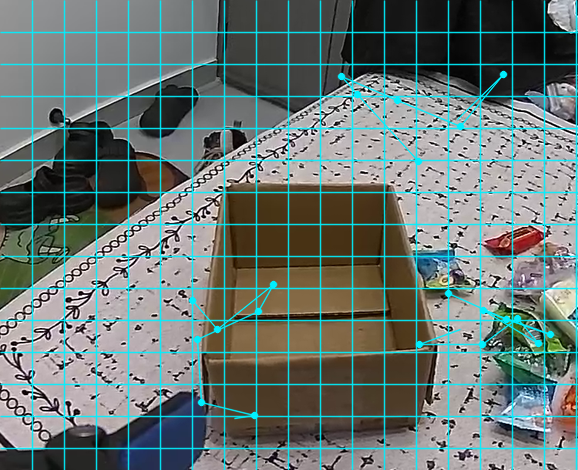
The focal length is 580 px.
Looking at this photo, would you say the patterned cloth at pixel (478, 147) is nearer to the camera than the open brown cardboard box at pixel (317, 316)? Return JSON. {"answer": false}
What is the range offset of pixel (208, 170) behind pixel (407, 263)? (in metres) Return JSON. {"answer_m": 0.240}
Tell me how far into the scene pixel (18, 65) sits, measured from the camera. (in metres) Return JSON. {"answer_m": 1.344}
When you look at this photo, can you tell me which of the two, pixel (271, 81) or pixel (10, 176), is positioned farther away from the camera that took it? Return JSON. {"answer": "pixel (271, 81)"}
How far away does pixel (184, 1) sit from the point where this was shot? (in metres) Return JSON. {"answer_m": 1.706}
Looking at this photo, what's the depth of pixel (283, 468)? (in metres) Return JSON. {"answer_m": 0.402}
